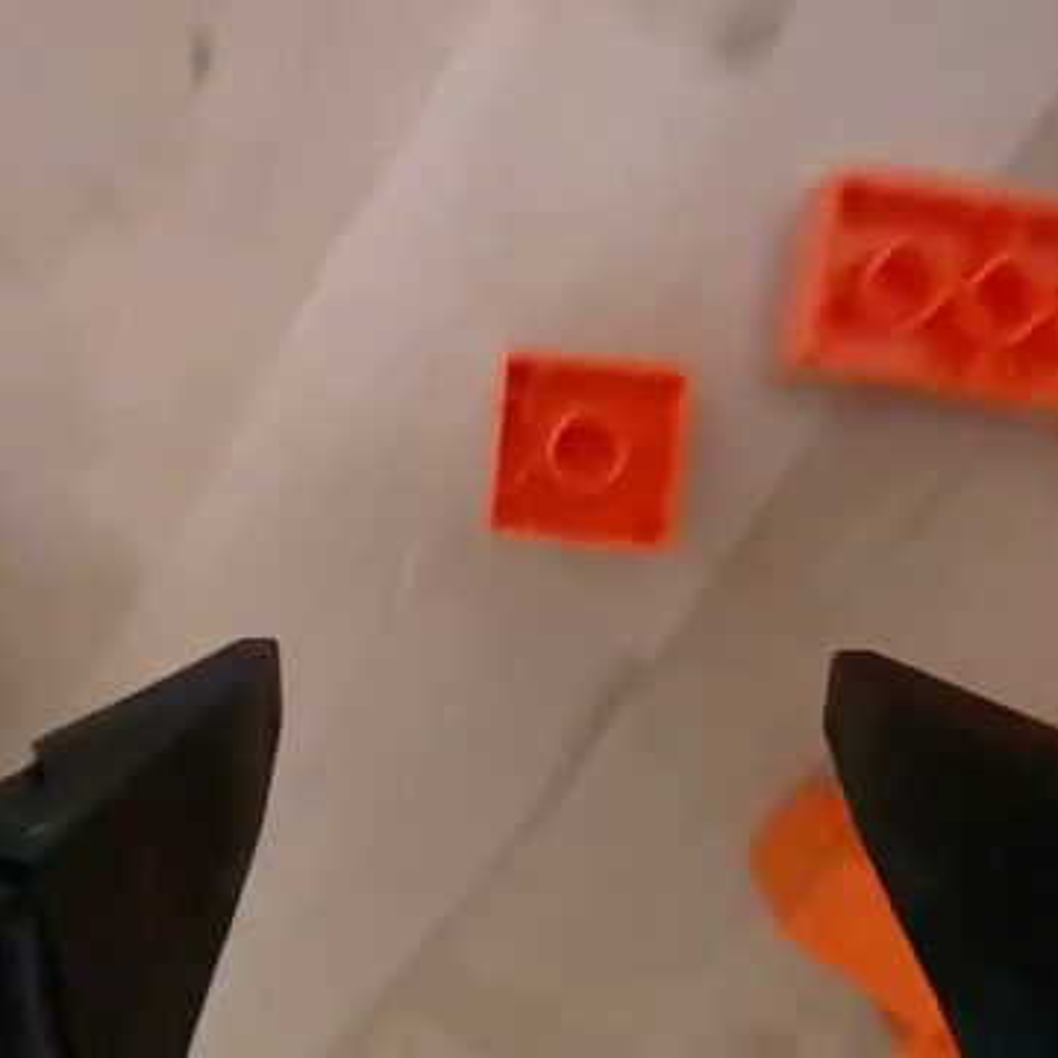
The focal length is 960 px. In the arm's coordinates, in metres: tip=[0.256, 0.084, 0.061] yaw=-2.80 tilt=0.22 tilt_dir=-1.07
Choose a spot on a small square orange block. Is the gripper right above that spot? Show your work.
Small square orange block: at (589, 445)
Going straight down, the gripper lands at: (542, 583)
Offset right in the picture ≈ 0.007 m
Offset up in the picture ≈ 0.027 m
Picture right, in the arm's axes = (cos(yaw), sin(yaw)) = (cos(-2.80), sin(-2.80)) = (-0.942, -0.335)
Picture up, in the arm's axes = (-sin(yaw), cos(yaw)) = (0.335, -0.942)
Move = offset right · picture right + offset up · picture up = 0.007 · (-0.942, -0.335) + 0.027 · (0.335, -0.942) = (0.002, -0.028) m
New position = tip + move = (0.256, 0.084) + (0.002, -0.028) = (0.258, 0.056) m
Distance to move = √(0.002² + (-0.028)²) = 0.028 m
Lined up (within 0.02 m)? 0.028 ≥ 0.02, so no
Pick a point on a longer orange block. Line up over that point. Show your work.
Longer orange block: at (1012, 295)
Going straight down, the gripper lands at: (542, 583)
Offset right in the picture ≈ 0.073 m
Offset up in the picture ≈ 0.051 m
Picture right, in the arm's axes = (cos(yaw), sin(yaw)) = (cos(-2.80), sin(-2.80)) = (-0.942, -0.335)
Picture up, in the arm's axes = (-sin(yaw), cos(yaw)) = (0.335, -0.942)
Move = offset right · picture right + offset up · picture up = 0.073 · (-0.942, -0.335) + 0.051 · (0.335, -0.942) = (-0.052, -0.072) m
New position = tip + move = (0.256, 0.084) + (-0.052, -0.072) = (0.204, 0.012) m
Distance to move = √((-0.052)² + (-0.072)²) = 0.089 m
Lined up already (within 0.02 m)? 0.089 ≥ 0.02, so no
